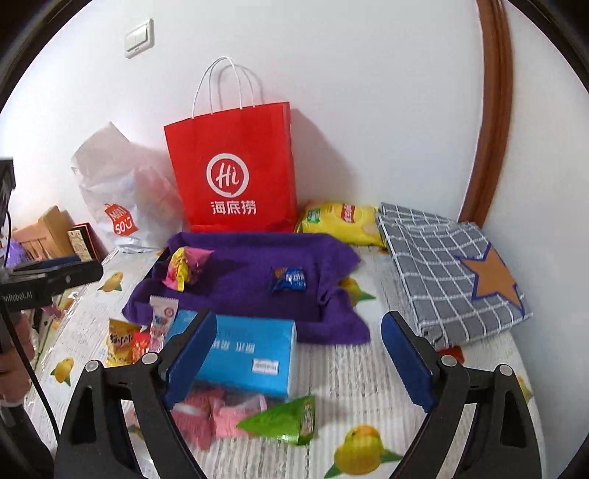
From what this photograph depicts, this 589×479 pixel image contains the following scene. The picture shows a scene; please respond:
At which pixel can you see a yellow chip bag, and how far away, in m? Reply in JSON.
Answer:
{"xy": [342, 220], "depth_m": 0.453}

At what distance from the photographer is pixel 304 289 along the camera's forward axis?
355mm

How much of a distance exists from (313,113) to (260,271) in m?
0.32

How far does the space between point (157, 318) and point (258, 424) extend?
0.570ft

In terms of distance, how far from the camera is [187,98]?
1.189 ft

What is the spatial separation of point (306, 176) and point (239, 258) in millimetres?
228

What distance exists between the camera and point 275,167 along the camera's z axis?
36.0 cm

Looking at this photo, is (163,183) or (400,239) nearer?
(400,239)

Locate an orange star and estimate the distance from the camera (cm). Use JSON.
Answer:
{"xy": [493, 277], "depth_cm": 31.5}

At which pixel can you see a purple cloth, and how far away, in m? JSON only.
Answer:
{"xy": [254, 272], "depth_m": 0.394}

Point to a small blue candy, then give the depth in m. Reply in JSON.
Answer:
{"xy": [289, 278], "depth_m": 0.358}

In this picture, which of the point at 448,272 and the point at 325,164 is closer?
the point at 448,272

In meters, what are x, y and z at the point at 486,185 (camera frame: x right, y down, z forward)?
(0.459, -0.159, 0.397)

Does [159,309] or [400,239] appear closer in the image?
[159,309]

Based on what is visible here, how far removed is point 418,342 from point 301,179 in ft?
1.50

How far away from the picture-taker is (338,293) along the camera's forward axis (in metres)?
0.31

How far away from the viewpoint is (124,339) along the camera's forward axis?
238 millimetres

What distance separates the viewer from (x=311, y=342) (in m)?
0.28

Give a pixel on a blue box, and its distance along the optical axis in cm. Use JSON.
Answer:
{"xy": [254, 353], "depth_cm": 21.5}

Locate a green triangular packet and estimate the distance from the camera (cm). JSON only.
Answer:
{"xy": [285, 420], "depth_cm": 16.3}

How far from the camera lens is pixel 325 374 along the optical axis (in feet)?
0.81

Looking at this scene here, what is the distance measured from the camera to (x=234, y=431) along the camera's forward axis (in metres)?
0.17

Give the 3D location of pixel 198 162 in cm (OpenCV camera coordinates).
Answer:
(-18.3, -16.0, 36.4)
